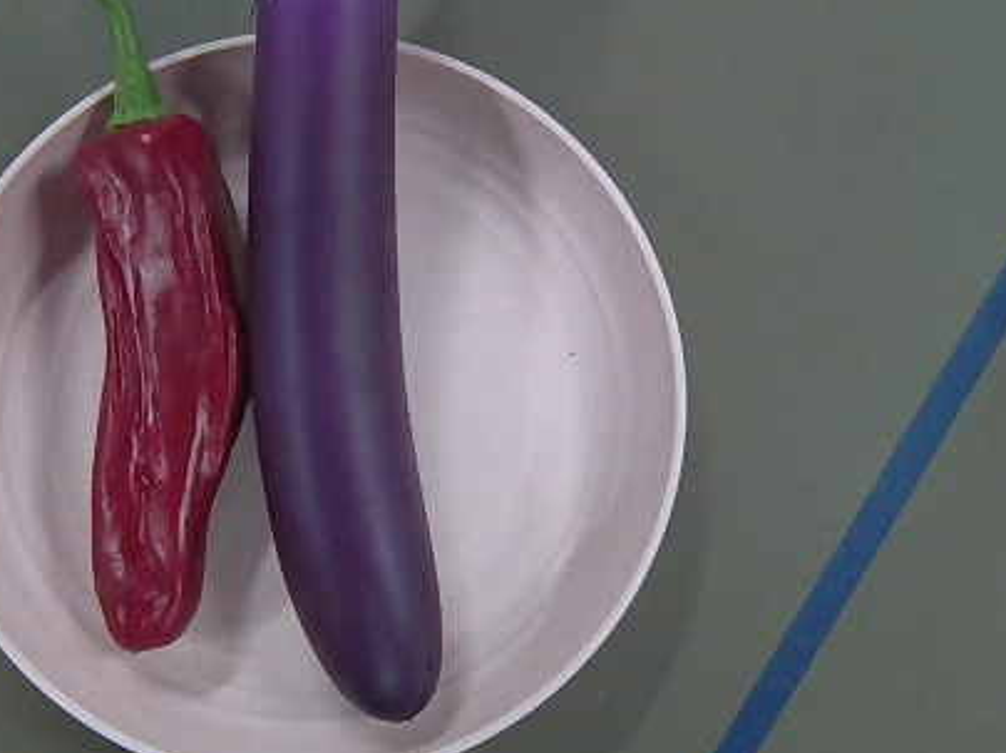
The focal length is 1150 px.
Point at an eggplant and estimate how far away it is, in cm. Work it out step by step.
Pixel: (344, 490)
Edge pixels: (249, 266), (395, 258)
Size in the image = √((395 − 249)² + (266 − 258)²) = 146 px
Real size ≈ 3.6 cm
Distance = focal length × real size / size in the image = 1150 × 3.6 / 146 = 28.4 cm
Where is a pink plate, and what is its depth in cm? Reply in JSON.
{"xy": [535, 306], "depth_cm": 32.4}
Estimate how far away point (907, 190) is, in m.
0.34
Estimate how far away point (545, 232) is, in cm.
32.3
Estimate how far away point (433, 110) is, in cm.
32.2
